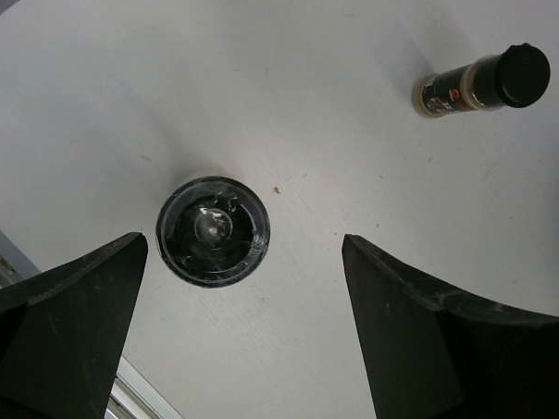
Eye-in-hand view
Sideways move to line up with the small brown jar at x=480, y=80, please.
163 millimetres to the right, roughly.

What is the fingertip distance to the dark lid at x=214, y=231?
52 millimetres in a straight line.

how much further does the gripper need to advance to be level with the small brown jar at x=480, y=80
Something like 146 millimetres.

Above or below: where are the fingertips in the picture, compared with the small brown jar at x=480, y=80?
The fingertips appear below the small brown jar at x=480, y=80 in the picture.

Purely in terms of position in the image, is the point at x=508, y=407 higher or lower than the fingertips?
The point at x=508, y=407 is lower in the image.

